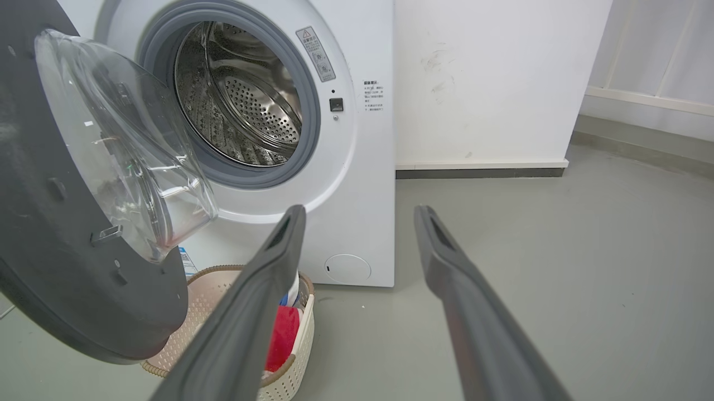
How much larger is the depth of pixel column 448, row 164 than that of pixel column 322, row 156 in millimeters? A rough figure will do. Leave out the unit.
595
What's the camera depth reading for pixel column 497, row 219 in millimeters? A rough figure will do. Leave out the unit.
922
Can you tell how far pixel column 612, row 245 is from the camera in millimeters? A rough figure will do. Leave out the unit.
779
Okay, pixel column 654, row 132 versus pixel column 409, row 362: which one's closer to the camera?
pixel column 409, row 362
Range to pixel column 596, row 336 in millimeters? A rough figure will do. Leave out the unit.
572
